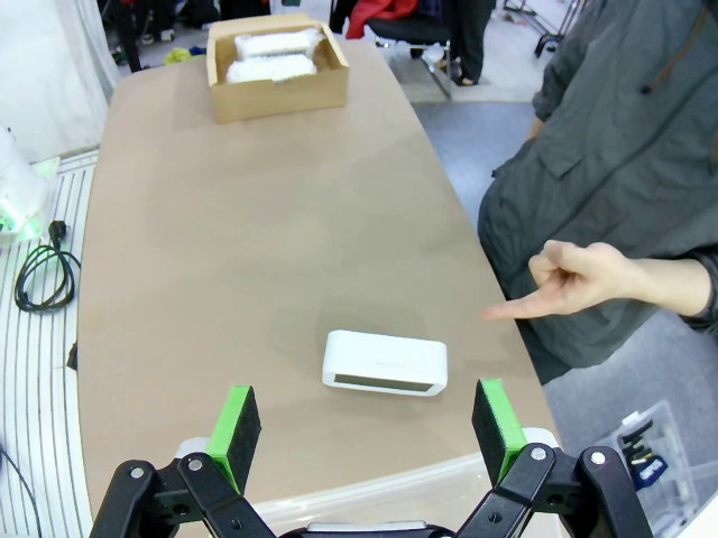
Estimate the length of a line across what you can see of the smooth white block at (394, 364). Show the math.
Physical size ≈ 13.3 cm
Opposite edges: (324, 357), (447, 370)
Size in the image = √((447 − 324)² + (370 − 357)²) = 124 px
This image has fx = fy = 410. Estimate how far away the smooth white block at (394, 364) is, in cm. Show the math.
Distance = focal length × physical size / size in the image = 410 × 13.3 / 124 = 44.0 cm
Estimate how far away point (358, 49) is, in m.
0.84
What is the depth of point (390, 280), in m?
0.55
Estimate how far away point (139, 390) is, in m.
0.44
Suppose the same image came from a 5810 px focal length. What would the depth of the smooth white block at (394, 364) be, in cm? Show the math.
Distance = focal length × physical size / size in the image = 5810 × 13.3 / 124 = 623.2 cm
